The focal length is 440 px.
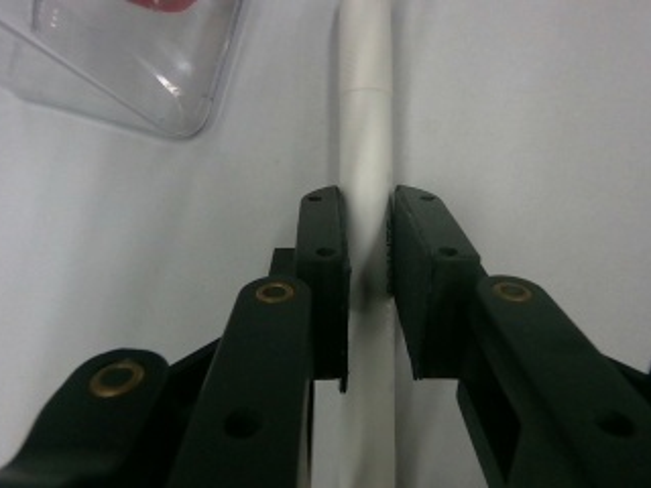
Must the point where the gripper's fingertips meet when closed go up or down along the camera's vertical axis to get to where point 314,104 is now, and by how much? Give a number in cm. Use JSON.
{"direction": "up", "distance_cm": 3.8}

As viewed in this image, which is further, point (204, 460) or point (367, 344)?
point (367, 344)

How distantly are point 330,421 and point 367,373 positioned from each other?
1.9cm

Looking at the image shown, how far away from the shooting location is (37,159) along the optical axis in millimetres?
123

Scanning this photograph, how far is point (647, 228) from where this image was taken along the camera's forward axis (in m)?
0.104

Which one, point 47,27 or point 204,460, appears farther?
point 47,27

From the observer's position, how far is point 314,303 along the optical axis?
0.247 ft

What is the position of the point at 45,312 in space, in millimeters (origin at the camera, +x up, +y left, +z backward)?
(-19, 76, -121)

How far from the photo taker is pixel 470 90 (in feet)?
0.361

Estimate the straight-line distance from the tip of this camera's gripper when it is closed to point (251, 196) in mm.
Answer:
35

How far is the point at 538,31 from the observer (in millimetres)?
108

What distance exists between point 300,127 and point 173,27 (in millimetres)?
44

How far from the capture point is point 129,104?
0.390ft

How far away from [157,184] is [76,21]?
0.051m

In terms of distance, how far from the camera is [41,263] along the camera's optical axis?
122 mm

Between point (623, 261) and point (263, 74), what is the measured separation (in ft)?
0.333

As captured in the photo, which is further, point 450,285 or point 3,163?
point 3,163

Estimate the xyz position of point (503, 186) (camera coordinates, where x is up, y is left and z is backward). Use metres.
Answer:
(0.014, -0.044, -0.108)

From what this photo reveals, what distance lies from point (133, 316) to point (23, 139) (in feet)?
0.192

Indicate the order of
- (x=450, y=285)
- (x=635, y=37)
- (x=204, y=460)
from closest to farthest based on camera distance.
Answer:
(x=204, y=460) < (x=450, y=285) < (x=635, y=37)

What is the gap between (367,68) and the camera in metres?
0.093

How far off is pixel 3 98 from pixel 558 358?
0.149 metres

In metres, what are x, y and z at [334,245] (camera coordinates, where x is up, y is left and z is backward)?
(0.000, -0.002, -0.076)

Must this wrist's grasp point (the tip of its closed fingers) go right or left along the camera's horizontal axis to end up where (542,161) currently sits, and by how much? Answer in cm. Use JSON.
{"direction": "right", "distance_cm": 4.1}

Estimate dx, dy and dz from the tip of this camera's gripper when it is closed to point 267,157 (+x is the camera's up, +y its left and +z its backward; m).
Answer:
(0.025, 0.027, -0.004)

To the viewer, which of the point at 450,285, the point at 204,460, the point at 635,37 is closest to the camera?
the point at 204,460

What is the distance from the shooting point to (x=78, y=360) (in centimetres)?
12.0
